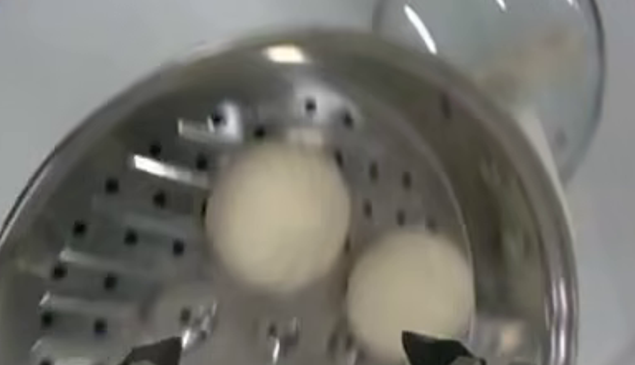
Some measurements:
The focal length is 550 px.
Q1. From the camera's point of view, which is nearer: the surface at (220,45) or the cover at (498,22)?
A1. the surface at (220,45)

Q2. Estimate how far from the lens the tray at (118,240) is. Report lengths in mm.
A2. 256 mm

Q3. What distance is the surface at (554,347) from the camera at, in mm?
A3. 314 mm

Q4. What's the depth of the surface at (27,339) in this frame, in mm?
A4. 237 mm

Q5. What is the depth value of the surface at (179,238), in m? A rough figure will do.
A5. 0.27 m

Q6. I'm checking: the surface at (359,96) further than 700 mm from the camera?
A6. no

